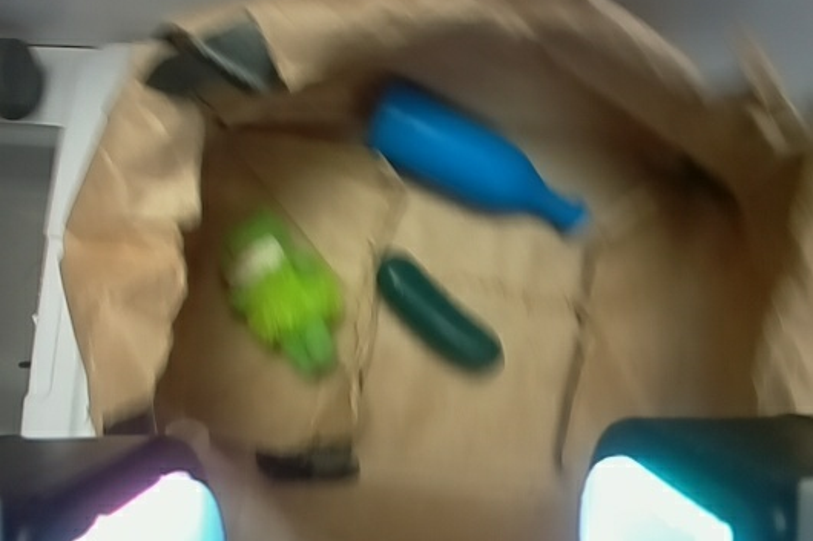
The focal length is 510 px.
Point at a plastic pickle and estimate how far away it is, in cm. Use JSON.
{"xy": [441, 314], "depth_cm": 23.8}
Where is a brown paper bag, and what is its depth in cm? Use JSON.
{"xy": [714, 314], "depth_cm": 24.3}
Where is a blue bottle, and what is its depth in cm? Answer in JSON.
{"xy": [470, 160], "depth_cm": 23.5}
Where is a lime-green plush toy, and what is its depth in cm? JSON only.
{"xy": [283, 291], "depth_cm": 22.2}
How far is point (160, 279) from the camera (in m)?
0.153
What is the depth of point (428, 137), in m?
0.233
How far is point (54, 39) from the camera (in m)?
0.276
